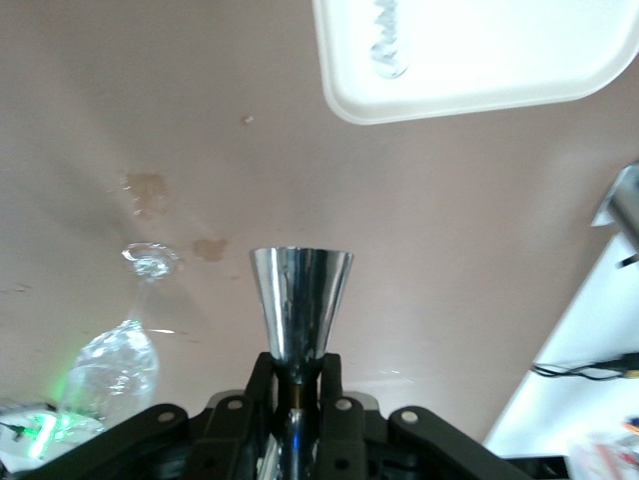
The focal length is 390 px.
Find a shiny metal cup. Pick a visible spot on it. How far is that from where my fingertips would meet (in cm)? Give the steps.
Where the fingertips would meet: at (298, 390), depth: about 16.4 cm
Shiny metal cup: at (301, 282), depth: about 13.5 cm
Ahead = object depth - fingertip depth = 13.5 - 16.4 = -2.9 cm
Right of the fingertips: about 0.3 cm
Down from the fingertips: about -4.9 cm
Straight-line distance = sqrt(ahead^2 + right^2 + down^2) = sqrt((-2.9)^2 + 0.3^2 + (-4.9)^2) = 5.7 cm
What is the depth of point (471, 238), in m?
0.44
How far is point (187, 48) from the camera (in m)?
0.28
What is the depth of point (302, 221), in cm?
41.1
